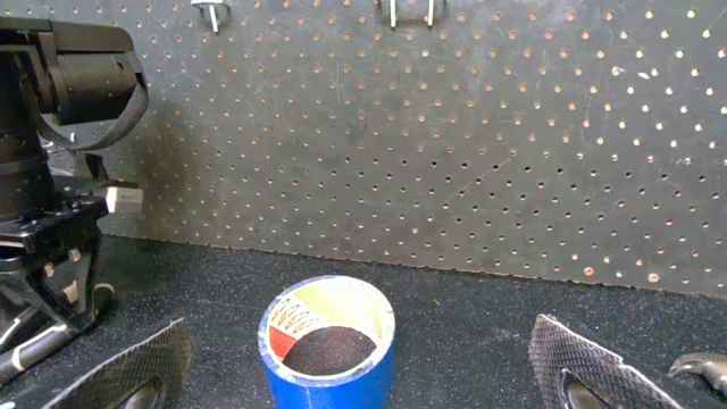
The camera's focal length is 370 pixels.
- So how far away from us is pixel (479, 172) in this picture?
- That's 12.6 inches.
- What's the camera depth reading for pixel (634, 158)?
- The camera is 11.3 inches from pixel (634, 158).
- For this photo, is pixel (52, 289) or pixel (694, 27) closer to the camera?
- That's pixel (694, 27).
- please estimate depth for pixel (624, 134)
- The camera is 11.1 inches from pixel (624, 134).
- Work out how far pixel (385, 291) is from the camera's viewpoint.
- It's roughly 13.4 inches from the lens.
- At what distance from the camera does pixel (641, 245) appear?
- Close to 12.4 inches.
